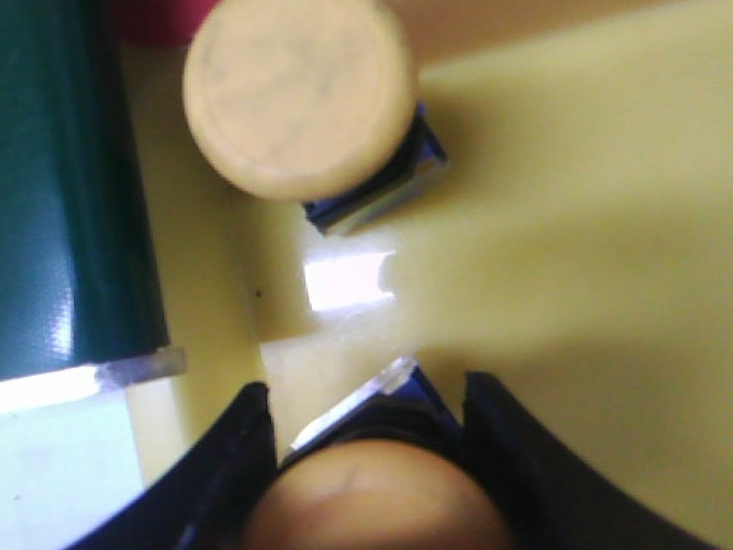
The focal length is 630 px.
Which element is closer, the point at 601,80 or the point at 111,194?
the point at 111,194

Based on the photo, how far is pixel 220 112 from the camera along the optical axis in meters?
0.102

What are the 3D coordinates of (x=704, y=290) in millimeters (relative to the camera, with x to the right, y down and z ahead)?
(88, 4, 164)

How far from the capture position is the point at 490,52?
0.172 meters

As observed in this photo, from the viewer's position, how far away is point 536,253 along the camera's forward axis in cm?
17.0

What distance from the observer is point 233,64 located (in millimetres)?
102

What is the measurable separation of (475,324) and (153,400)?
0.085 meters

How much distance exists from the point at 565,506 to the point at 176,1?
0.453ft

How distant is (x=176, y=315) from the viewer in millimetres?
151

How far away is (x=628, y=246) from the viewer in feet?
0.548

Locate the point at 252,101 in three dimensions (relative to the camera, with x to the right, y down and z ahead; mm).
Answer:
(-19, -28, 102)

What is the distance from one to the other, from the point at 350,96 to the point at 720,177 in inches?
4.53

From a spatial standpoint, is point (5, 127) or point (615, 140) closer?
point (5, 127)

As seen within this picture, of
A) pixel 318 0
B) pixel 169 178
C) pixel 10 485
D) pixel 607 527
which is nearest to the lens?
pixel 607 527

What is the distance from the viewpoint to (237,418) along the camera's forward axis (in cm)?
9.8

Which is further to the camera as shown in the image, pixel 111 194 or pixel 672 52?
pixel 672 52

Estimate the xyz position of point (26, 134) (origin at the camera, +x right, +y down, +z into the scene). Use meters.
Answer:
(-0.062, -0.026, 0.114)

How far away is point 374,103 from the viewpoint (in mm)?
99

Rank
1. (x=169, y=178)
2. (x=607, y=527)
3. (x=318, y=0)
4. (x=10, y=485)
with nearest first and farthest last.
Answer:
(x=607, y=527)
(x=318, y=0)
(x=169, y=178)
(x=10, y=485)

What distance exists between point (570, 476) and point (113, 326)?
0.080 metres

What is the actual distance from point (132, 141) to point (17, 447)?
117 millimetres

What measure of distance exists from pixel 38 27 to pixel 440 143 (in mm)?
101

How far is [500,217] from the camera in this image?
0.563ft
